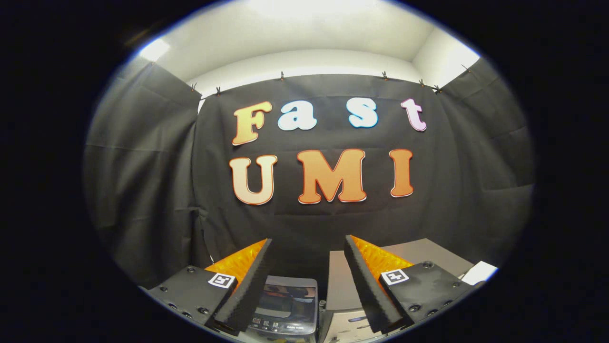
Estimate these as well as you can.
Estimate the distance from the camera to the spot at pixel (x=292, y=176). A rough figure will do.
The camera is 87 cm from the spot at pixel (x=292, y=176).
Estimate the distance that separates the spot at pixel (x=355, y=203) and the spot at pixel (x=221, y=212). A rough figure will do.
About 86 cm.
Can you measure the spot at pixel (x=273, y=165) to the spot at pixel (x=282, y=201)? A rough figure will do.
I'd say 25 cm.
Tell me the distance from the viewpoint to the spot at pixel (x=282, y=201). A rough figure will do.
Roughly 86 cm from the viewpoint.
